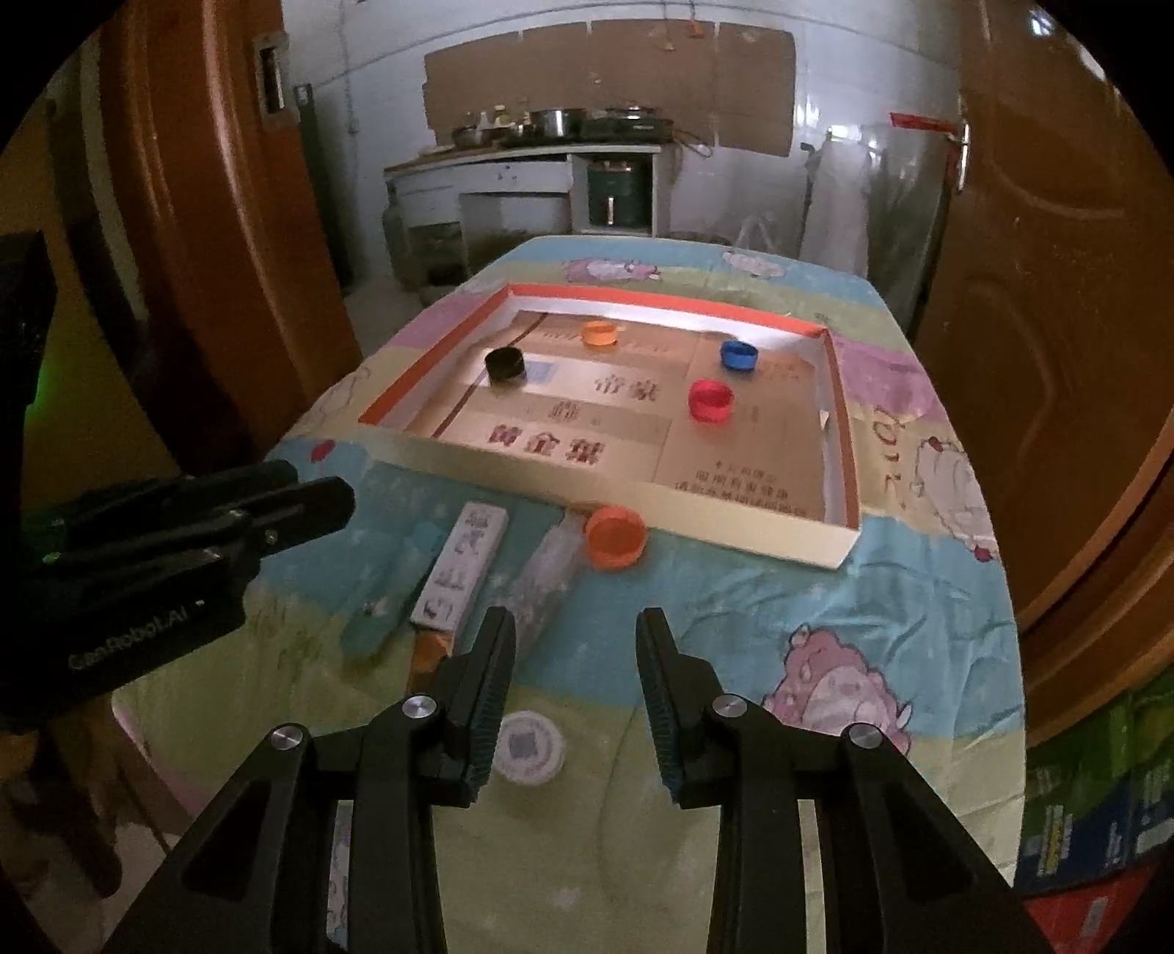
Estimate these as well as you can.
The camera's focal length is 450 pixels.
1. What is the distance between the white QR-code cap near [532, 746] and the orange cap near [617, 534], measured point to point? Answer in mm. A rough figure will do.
110 millimetres.
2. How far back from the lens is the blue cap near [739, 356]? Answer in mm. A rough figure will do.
318 millimetres.
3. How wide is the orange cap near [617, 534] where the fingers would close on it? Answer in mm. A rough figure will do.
30 millimetres.
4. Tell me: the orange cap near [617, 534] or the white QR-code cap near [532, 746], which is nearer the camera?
The white QR-code cap.
